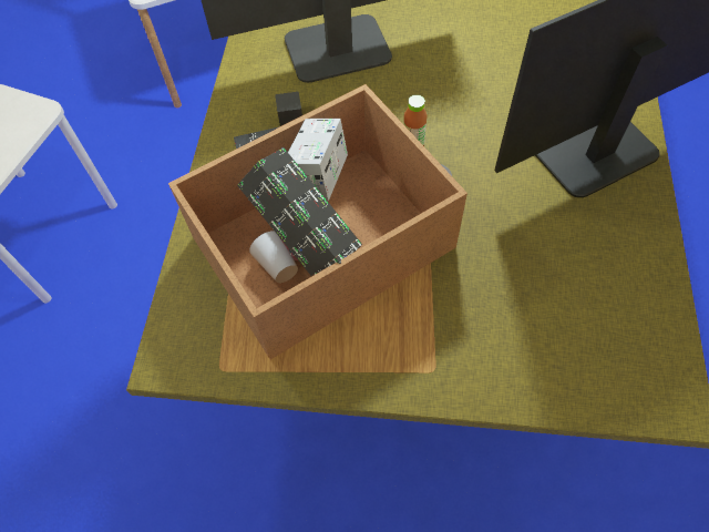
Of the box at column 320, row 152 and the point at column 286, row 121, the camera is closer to the box at column 320, row 152.
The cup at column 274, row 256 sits 1.1 m from the camera.
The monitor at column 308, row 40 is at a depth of 1.5 m.
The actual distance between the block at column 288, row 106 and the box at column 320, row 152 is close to 0.3 m.
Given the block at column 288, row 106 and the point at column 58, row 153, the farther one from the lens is the point at column 58, row 153.
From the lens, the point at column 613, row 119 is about 1.2 m away.
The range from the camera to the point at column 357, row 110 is 1.2 m.
